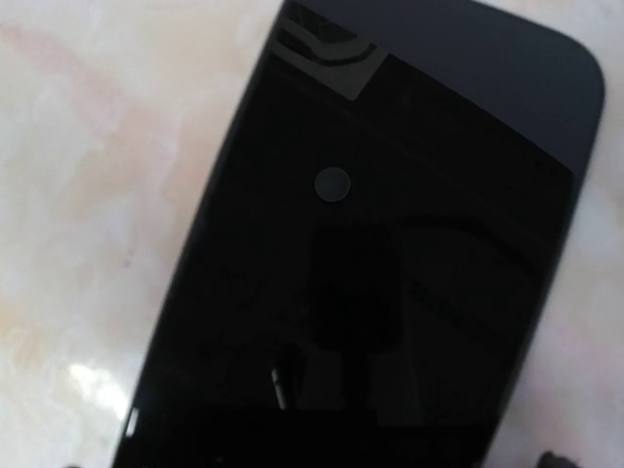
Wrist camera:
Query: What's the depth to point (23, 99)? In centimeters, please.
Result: Around 11.4 cm.
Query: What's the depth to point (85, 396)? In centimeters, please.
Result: Around 10.8 cm.
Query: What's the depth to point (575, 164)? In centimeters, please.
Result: Around 9.7 cm.
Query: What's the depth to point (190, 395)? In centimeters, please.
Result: Around 10.2 cm.
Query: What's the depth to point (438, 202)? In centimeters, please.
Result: Around 10.0 cm.
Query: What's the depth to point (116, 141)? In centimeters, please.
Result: Around 11.0 cm.
